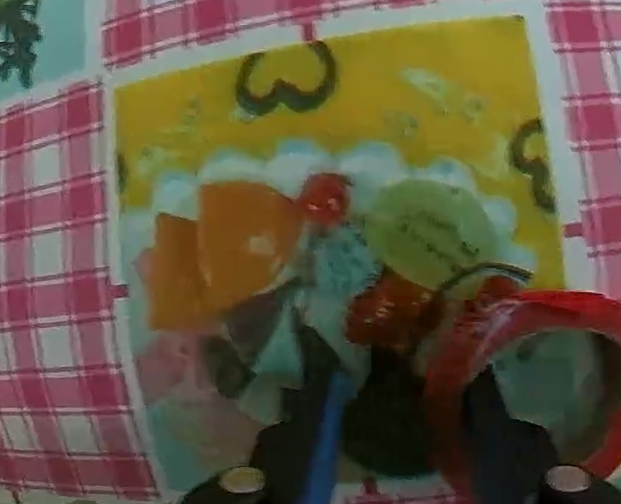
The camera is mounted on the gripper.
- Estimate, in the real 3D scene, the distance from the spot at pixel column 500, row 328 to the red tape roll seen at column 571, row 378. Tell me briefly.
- I'd say 3.0 cm.
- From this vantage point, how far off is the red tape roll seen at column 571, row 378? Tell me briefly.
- 11.8 cm, roughly.
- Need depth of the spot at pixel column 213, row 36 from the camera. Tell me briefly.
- I'd say 13.3 cm.
